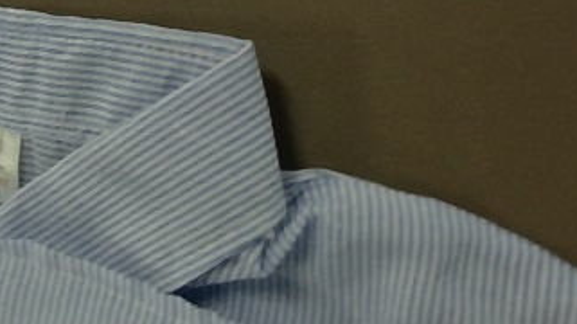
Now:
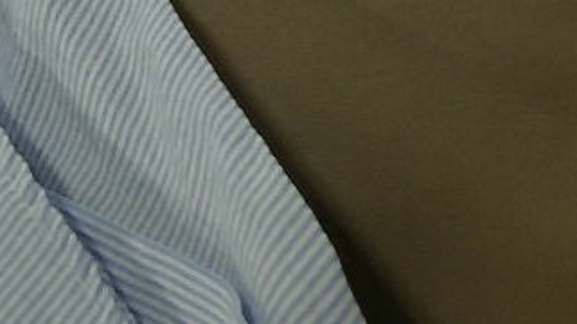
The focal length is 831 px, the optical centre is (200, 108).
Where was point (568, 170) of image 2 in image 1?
out of view
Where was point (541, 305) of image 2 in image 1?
out of view
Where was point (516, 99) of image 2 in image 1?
out of view
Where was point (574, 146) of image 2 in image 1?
out of view
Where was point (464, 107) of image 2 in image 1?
out of view
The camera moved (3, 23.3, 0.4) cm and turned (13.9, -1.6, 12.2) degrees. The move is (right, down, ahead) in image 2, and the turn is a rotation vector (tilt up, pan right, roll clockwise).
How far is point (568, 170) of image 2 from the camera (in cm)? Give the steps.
Match in image 1: out of view, so can't triangulate
Depth ≈ 17.9 cm
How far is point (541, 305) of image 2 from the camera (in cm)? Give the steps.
Match in image 1: out of view, so can't triangulate
Depth ≈ 17.9 cm
